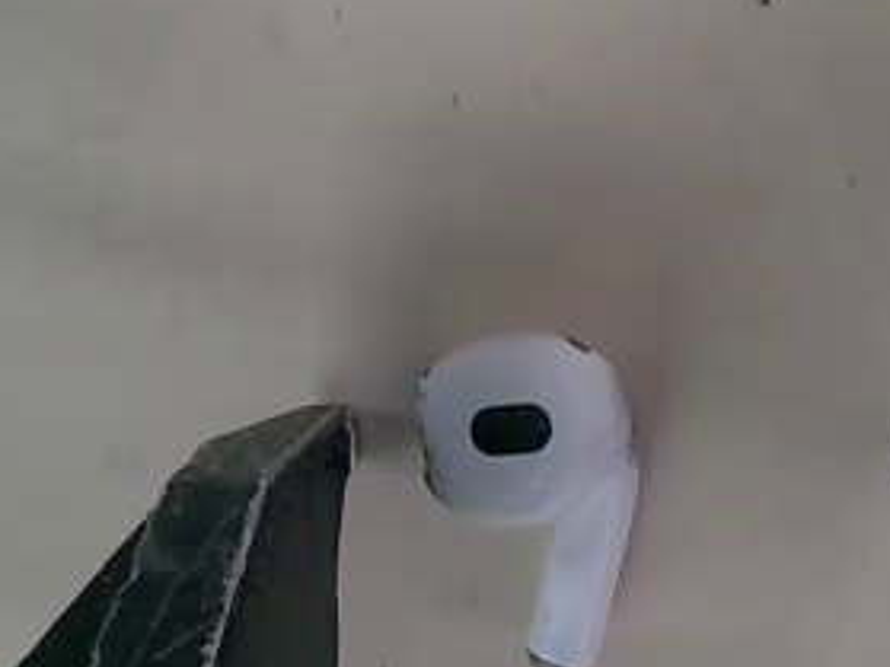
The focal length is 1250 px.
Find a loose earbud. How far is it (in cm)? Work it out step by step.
Location: (515, 429)
Edges: (463, 515), (637, 492)
Size in pixels = √((637 − 463)² + (515 − 492)²) = 176 px
Real size ≈ 1.5 cm
Distance = focal length × real size ÷ size in pixels = 1250 × 1.5 ÷ 176 = 10.7 cm
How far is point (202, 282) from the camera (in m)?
0.104
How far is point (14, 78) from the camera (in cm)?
9.9
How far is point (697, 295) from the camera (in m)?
0.102
